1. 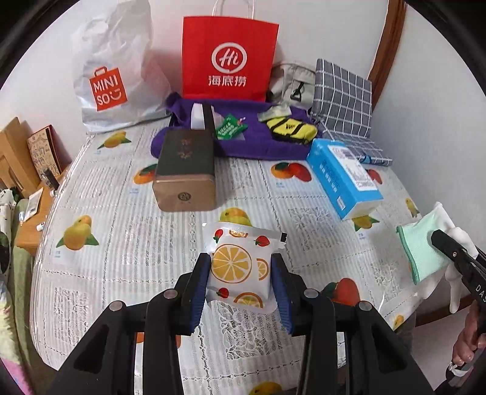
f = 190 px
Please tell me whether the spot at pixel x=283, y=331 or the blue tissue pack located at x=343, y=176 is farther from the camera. blue tissue pack located at x=343, y=176
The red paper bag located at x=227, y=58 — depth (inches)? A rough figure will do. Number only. 13
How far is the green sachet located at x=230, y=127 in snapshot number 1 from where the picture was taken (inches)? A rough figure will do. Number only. 15
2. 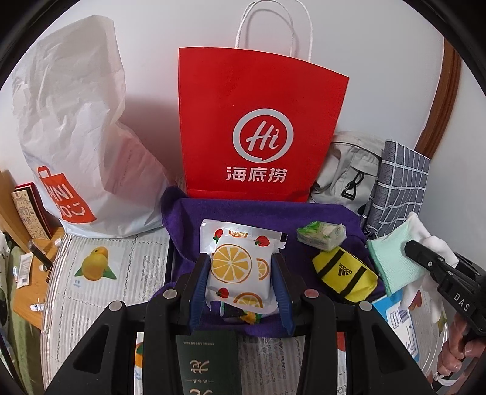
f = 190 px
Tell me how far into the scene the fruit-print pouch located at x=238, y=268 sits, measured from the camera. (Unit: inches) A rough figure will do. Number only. 4
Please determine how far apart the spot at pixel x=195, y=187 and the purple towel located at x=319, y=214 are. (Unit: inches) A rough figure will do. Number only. 9
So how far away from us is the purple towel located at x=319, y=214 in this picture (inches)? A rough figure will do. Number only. 14
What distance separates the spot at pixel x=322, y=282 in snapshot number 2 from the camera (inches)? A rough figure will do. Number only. 10
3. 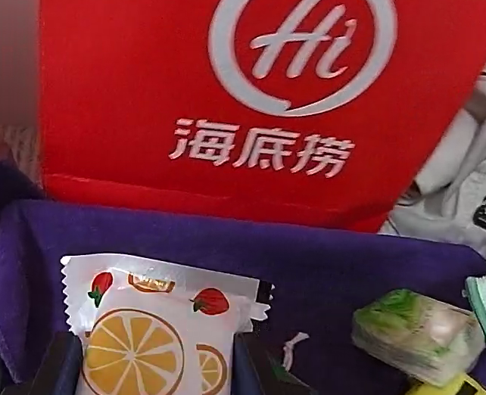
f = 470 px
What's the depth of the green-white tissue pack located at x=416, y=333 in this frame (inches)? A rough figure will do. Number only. 10
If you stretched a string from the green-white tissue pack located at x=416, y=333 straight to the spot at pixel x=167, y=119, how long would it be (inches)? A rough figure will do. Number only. 7
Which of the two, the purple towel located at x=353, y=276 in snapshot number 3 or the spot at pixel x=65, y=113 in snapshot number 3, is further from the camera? purple towel located at x=353, y=276 in snapshot number 3
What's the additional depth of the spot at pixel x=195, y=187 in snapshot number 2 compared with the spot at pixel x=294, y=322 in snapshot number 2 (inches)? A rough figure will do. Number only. 9
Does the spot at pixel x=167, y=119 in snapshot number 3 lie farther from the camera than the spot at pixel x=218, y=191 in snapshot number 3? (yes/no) no
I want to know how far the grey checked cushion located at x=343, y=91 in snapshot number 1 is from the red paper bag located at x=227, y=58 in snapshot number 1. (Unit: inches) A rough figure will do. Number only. 13
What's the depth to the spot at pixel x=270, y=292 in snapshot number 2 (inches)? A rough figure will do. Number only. 4
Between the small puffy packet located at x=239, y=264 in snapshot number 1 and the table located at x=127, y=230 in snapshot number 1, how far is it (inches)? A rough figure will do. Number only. 8
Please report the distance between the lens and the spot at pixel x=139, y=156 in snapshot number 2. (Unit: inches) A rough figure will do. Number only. 9
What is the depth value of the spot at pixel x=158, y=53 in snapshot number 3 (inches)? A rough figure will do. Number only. 7
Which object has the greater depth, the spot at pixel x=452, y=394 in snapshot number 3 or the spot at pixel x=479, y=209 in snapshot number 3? spot at pixel x=479, y=209 in snapshot number 3
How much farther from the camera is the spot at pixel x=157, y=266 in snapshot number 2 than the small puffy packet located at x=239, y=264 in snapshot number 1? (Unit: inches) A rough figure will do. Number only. 6
